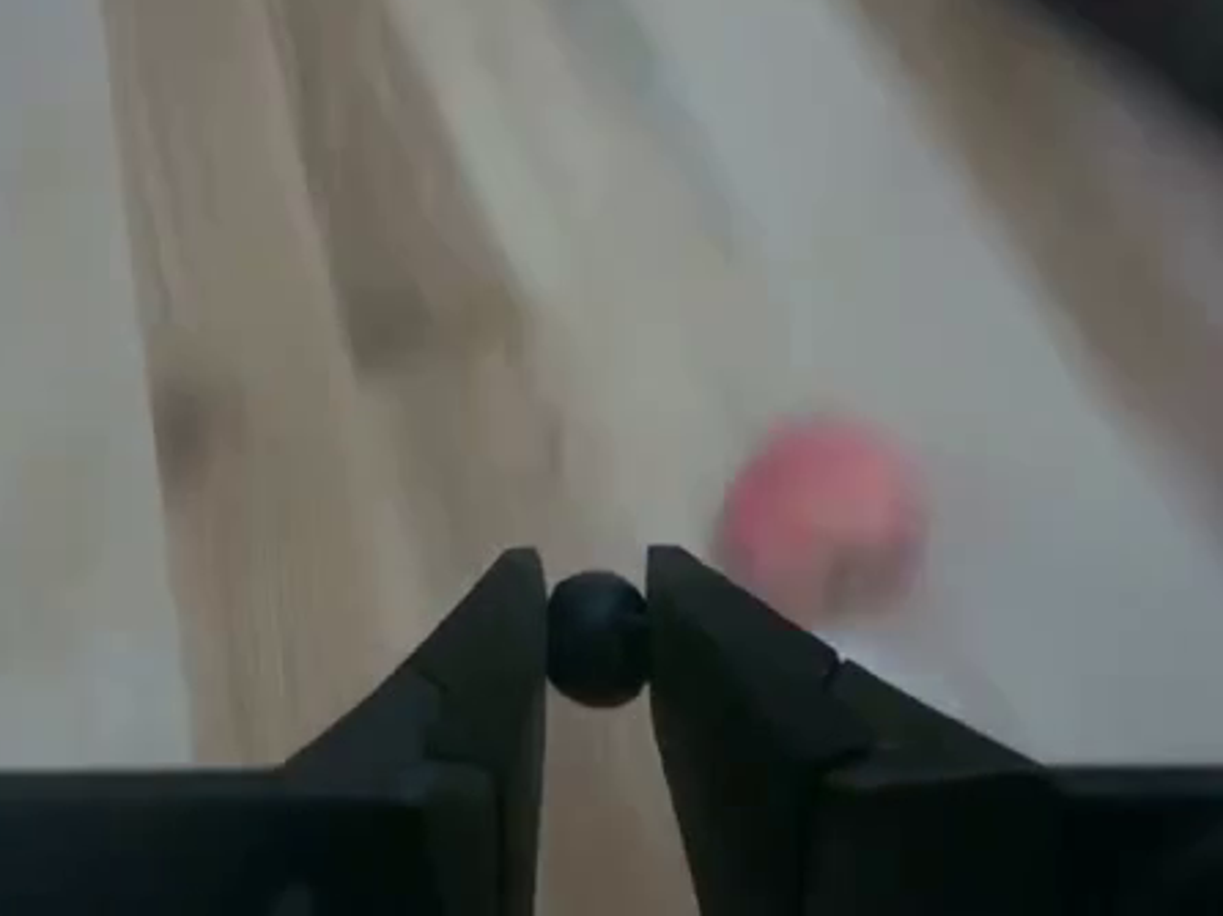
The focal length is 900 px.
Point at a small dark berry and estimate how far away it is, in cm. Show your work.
Location: (593, 632)
Endpoints: (599, 571), (599, 708)
Apparent span = 708 - 571 = 137 px
Physical span ~ 1.5 cm
Distance = focal length * physical span / apparent span = 900 * 1.5 / 137 = 9.9 cm
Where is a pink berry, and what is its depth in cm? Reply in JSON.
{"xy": [821, 511], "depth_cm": 13.8}
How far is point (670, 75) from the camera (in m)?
0.204
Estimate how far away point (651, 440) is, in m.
0.169
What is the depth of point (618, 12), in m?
0.215
